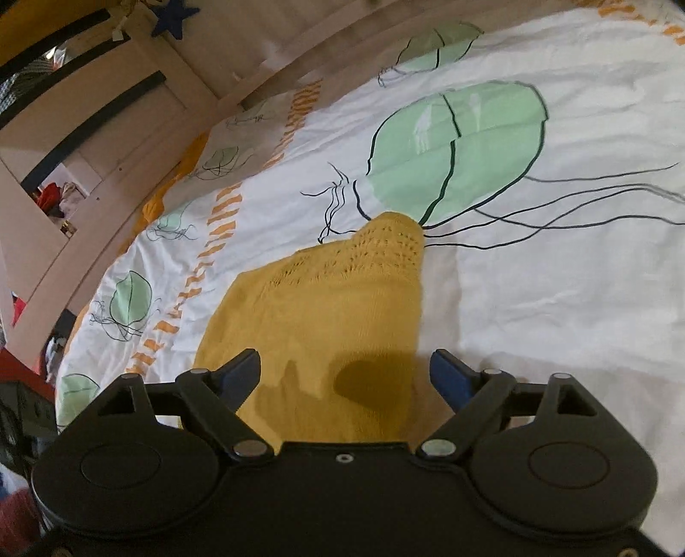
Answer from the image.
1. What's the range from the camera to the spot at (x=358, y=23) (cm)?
Its depth is about 81.0 cm.
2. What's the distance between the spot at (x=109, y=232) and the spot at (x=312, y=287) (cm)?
Looks like 96.2 cm.
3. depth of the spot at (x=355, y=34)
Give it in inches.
Depth: 33.4 in.
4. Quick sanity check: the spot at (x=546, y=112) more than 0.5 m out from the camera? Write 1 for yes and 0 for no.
0
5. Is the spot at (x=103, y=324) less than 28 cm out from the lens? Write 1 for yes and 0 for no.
0
